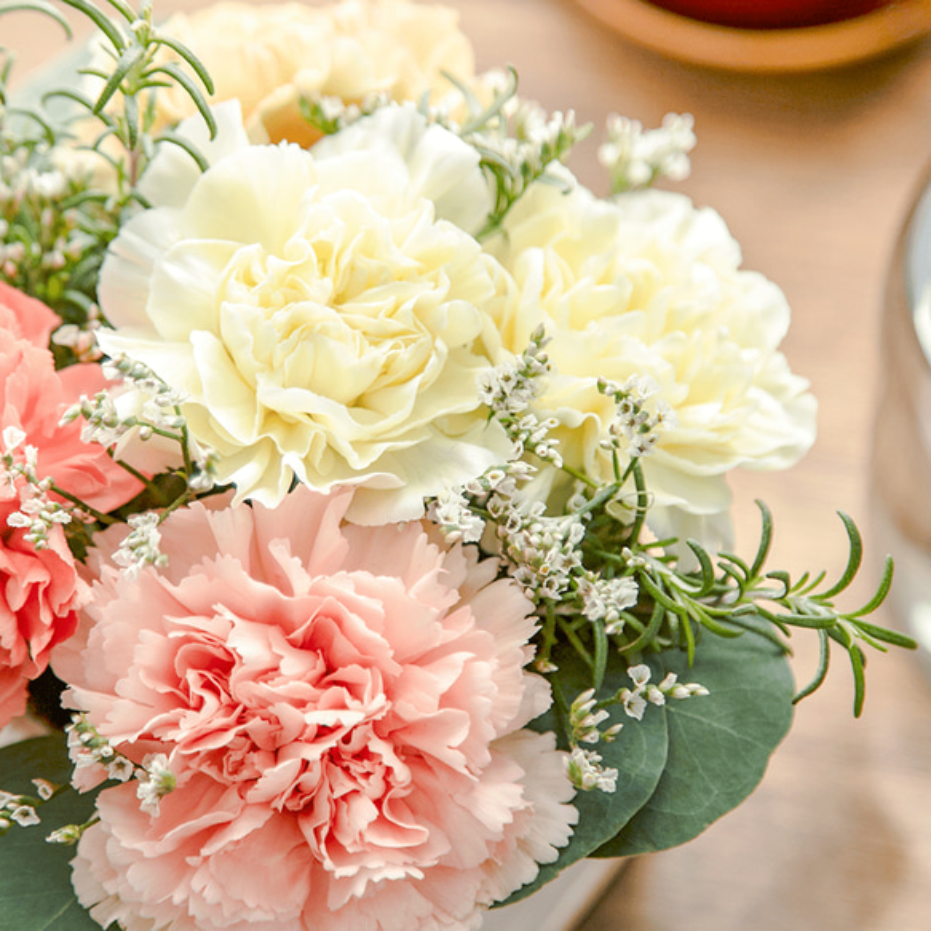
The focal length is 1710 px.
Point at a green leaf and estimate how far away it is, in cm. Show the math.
Location: (620, 756)
Endpoints: (588, 855), (620, 660)
Span in pixels = sqrt((620 - 588)^2 + (855 - 660)^2) = 198 px
Physical span ≈ 3.3 cm
Distance = focal length * physical span / span in pixels = 1710 * 3.3 / 198 = 28.5 cm
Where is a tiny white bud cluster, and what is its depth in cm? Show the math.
Location: (519, 398)
Endpoints: (530, 336), (534, 454)
Span in pixels = sqrt((534 - 530)^2 + (454 - 336)^2) = 118 px
Physical span ≈ 1.9 cm
Distance = focal length * physical span / span in pixels = 1710 * 1.9 / 118 = 27.5 cm
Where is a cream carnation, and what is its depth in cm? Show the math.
Location: (318, 313)
Endpoints: (152, 170), (494, 463)
Span in pixels = sqrt((494 - 152)^2 + (463 - 170)^2) = 450 px
Physical span ≈ 7.2 cm
Distance = focal length * physical span / span in pixels = 1710 * 7.2 / 450 = 27.4 cm
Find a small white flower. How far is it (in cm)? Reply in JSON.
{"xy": [154, 783], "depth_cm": 25.2}
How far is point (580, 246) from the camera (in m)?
0.30
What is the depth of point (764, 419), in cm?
30.1
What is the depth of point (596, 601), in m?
0.27
